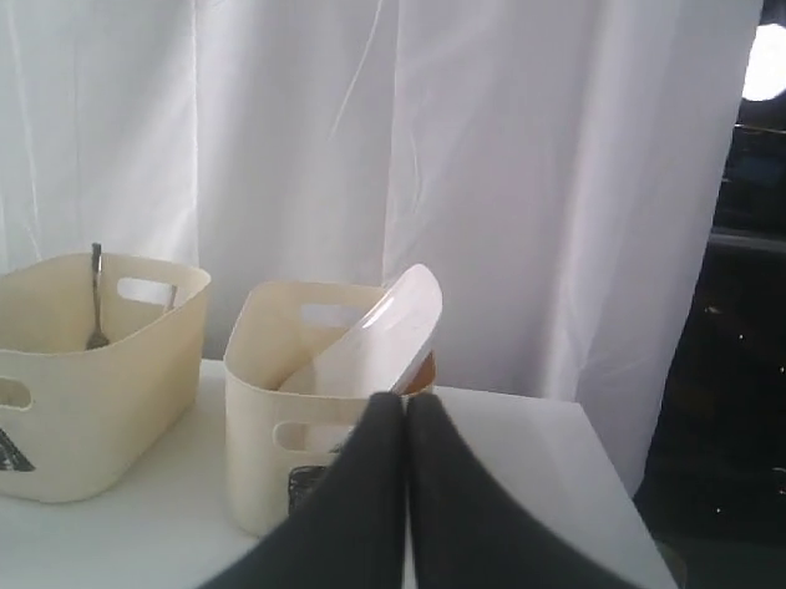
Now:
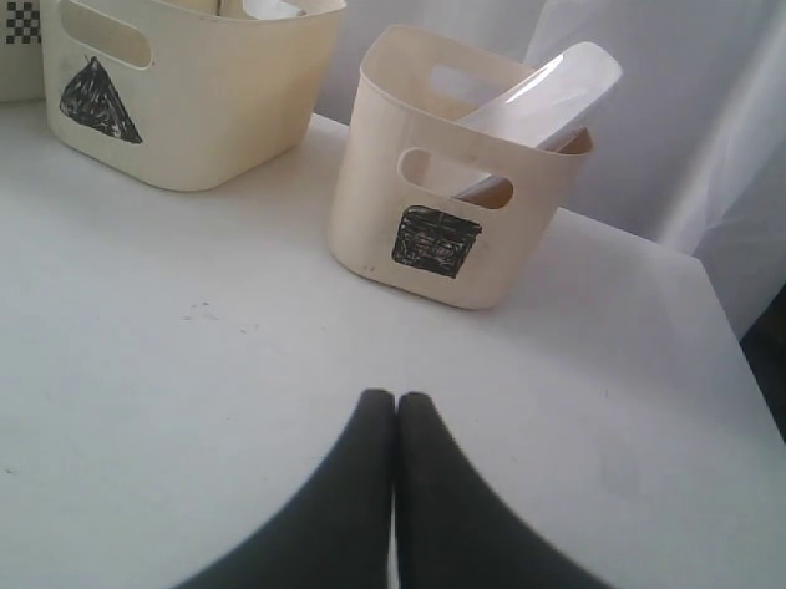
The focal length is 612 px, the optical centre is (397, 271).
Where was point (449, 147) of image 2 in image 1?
[313, 415]
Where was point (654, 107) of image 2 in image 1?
[502, 281]
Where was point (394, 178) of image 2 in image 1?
[273, 449]
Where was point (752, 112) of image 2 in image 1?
[580, 270]
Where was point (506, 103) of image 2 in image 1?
[368, 326]
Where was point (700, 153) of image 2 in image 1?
[552, 308]
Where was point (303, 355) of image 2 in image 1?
out of view
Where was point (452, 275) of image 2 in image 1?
hidden
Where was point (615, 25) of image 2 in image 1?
[448, 227]
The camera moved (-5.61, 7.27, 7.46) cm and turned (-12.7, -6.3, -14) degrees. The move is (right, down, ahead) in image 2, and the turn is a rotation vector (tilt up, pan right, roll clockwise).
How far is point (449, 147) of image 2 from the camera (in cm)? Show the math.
Match in image 1: (313, 415)
Lens distortion: small
With the camera's turn undone = (313, 415) rotated by (12.7, 6.3, 14) degrees = (367, 262)
Shift in y = 262 - 147 = 115 px
Pixels from centre = 262 - 271 = -9 px
Depth = (focal length * move down - pixels from centre * move ahead) / shift = (612 * 7.27 - (-9) * 7.46) / 115 = (4449.24 - (-67.14)) / 115 = 4516.38 / 115 = 39.3 cm
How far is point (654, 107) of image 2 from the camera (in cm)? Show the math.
Match in image 1: (502, 281)
Lens distortion: small
With the camera's turn undone = (502, 281) rotated by (12.7, 6.3, 14) degrees = (586, 178)
Shift in y = 178 - 107 = 71 px
Pixels from centre = 178 - 271 = -93 px
Depth = (focal length * move down - pixels from centre * move ahead) / shift = (612 * 7.27 - (-93) * 7.46) / 71 = (4449.24 - (-693.78)) / 71 = 5143.02 / 71 = 72.4 cm
